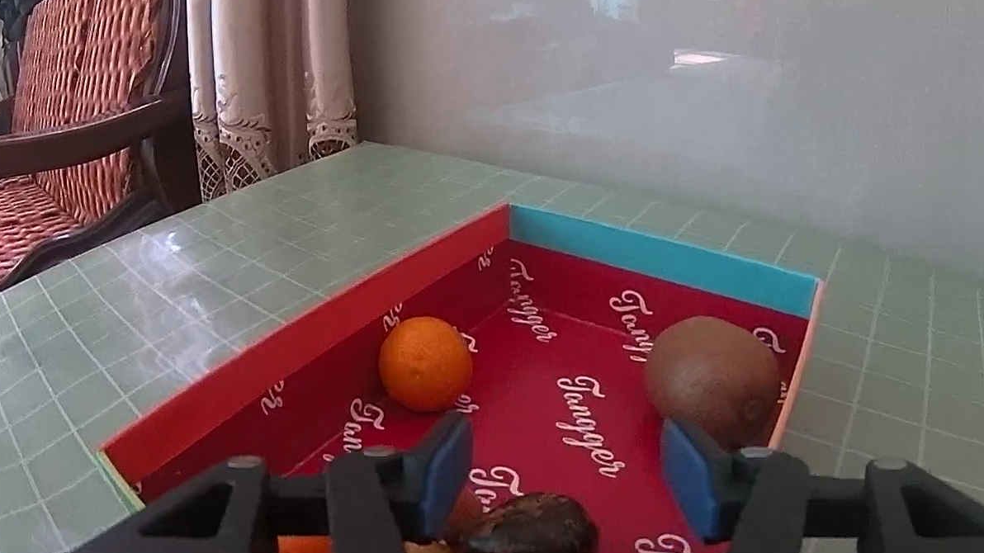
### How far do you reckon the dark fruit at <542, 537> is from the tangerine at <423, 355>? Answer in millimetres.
98

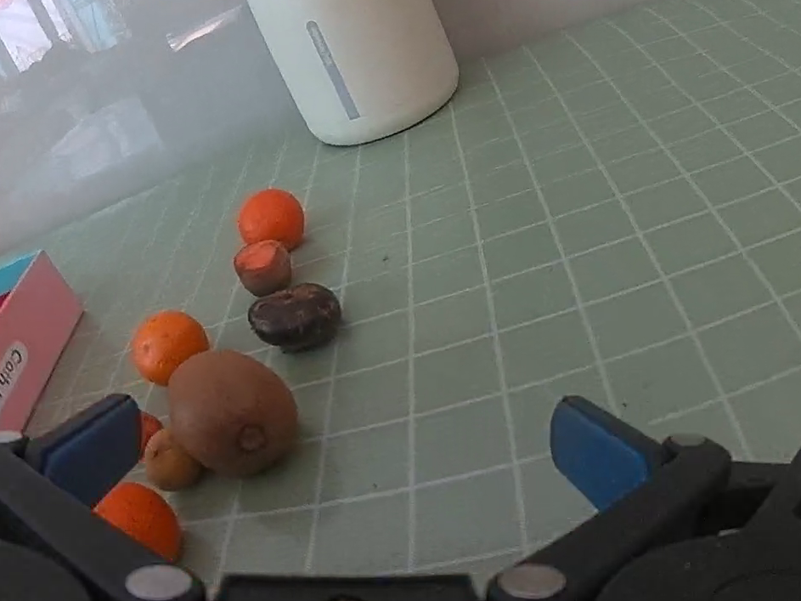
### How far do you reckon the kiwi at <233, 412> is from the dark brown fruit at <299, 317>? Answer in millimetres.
67

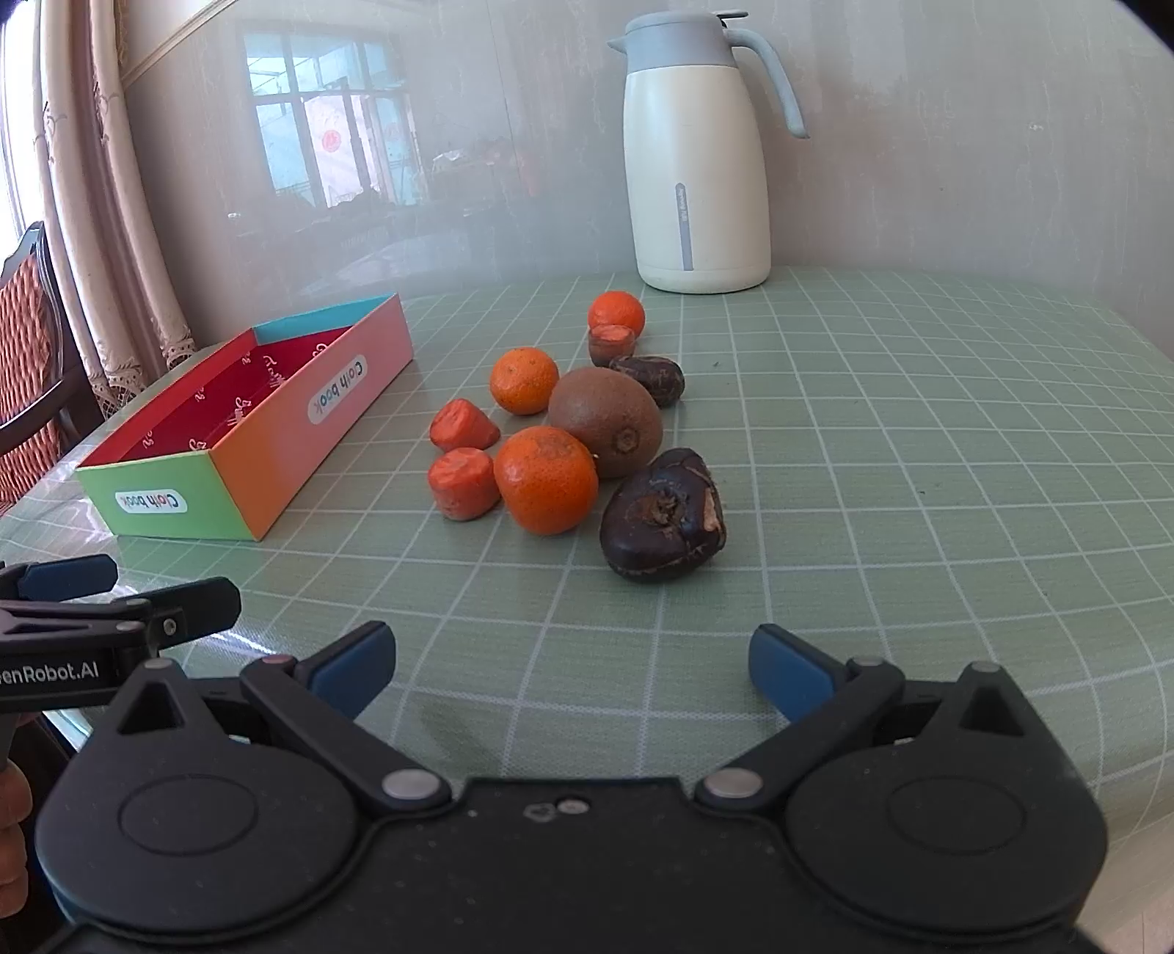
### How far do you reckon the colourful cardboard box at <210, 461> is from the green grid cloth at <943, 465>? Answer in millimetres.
346

